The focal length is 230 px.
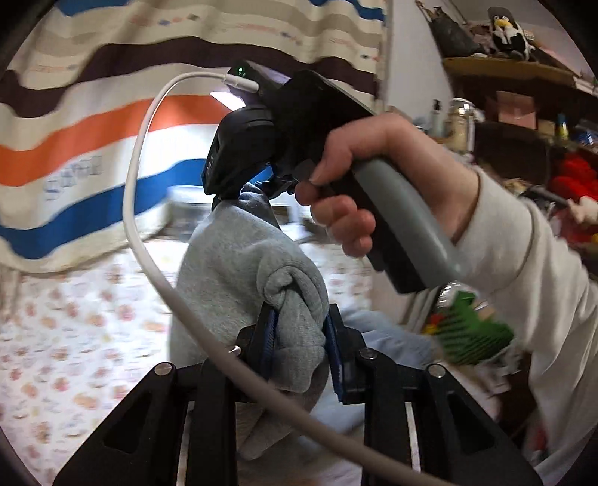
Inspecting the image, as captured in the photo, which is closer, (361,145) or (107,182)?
(361,145)

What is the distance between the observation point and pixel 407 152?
105 millimetres

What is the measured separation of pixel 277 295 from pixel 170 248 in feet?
1.260

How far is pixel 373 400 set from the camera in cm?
5.7

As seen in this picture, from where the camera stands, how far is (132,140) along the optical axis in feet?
0.921

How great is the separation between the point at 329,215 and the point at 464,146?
64.8cm

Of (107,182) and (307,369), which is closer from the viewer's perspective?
(307,369)

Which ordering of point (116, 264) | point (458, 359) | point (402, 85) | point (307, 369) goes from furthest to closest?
point (402, 85) > point (458, 359) > point (116, 264) > point (307, 369)

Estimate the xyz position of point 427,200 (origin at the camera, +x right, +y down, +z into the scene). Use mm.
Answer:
(72, -27, 112)

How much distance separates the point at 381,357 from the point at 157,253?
0.441 m

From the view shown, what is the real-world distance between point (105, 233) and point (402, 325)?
728mm

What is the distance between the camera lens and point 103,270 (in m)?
0.320

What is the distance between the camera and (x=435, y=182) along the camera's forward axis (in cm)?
10.5

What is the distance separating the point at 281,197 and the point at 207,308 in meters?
0.472

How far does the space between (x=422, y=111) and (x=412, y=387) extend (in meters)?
0.882

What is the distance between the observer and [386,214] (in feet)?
0.370

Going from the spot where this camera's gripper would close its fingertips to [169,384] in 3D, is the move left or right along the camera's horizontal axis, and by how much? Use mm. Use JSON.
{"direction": "left", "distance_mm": 44}

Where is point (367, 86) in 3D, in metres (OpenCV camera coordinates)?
(0.161, -0.379, 0.419)

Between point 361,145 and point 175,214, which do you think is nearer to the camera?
point 361,145

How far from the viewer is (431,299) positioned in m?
0.512

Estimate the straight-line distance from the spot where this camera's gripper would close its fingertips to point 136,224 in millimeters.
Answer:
377

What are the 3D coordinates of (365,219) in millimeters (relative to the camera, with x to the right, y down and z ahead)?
(35, -15, 116)

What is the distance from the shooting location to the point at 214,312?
0.125 metres

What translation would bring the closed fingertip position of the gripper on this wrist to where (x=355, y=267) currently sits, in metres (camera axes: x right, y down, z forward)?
(0.170, 0.021, 0.539)

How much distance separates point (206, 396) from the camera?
56 millimetres

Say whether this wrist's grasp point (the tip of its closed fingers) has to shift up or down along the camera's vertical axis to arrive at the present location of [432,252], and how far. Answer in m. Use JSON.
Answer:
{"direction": "up", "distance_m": 0.033}

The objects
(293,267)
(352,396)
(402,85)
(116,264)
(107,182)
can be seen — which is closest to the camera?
(352,396)
